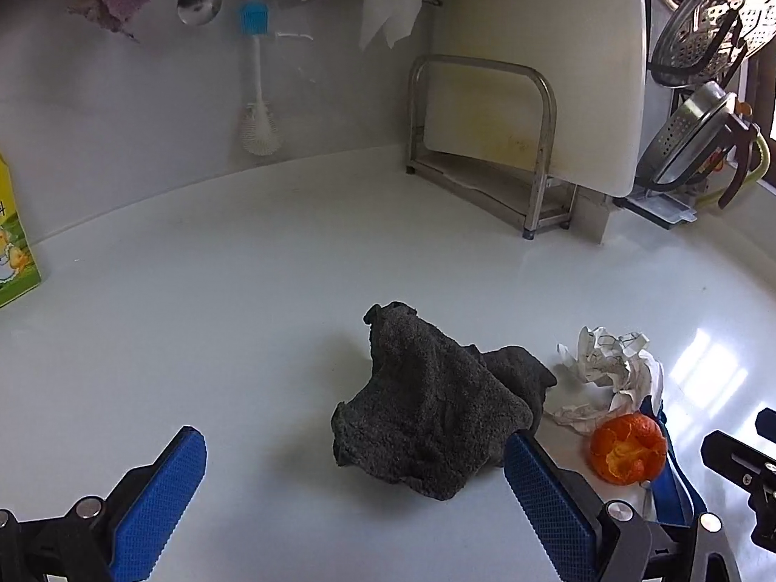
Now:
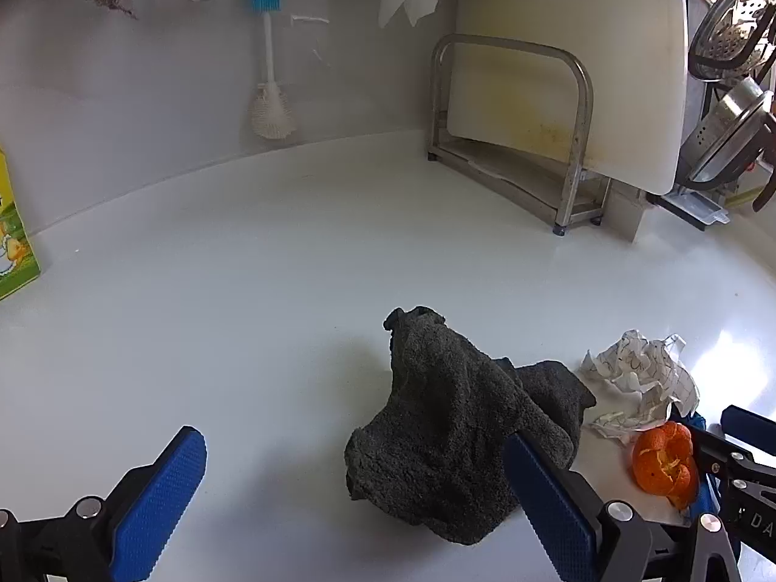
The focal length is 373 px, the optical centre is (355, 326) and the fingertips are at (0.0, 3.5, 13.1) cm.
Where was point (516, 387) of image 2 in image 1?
[480, 366]
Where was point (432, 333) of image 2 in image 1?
[404, 322]
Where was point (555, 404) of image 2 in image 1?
[516, 381]
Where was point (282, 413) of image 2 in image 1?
[274, 397]
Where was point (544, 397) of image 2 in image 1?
[506, 375]
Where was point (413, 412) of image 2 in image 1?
[390, 389]
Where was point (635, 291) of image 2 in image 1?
[602, 290]
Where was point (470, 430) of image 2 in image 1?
[439, 402]
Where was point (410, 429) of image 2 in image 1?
[387, 404]
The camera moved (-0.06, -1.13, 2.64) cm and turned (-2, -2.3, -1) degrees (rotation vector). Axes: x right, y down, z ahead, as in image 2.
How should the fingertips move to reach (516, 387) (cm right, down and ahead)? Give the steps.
In image 1: (480, 366)
Lens distortion: too large to triangulate
Depth by eye ≈ 13.8 cm
Right of the camera ≈ 6.4 cm
Down from the camera ≈ 2.5 cm
From the fingertips = (right, down, depth) − fingertips = (6.4, 2.5, 13.8) − (0.0, 3.5, 13.1) = (6.4, -1.0, 0.7) cm
Is that point where the fingertips would close? no
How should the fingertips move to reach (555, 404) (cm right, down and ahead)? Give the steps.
In image 1: (516, 381)
Lens distortion: too large to triangulate
Depth by eye ≈ 14.4 cm
Right of the camera ≈ 8.7 cm
Down from the camera ≈ 3.4 cm
From the fingertips = (right, down, depth) − fingertips = (8.7, 3.4, 14.4) − (0.0, 3.5, 13.1) = (8.7, -0.1, 1.3) cm
Is that point where the fingertips would close? no
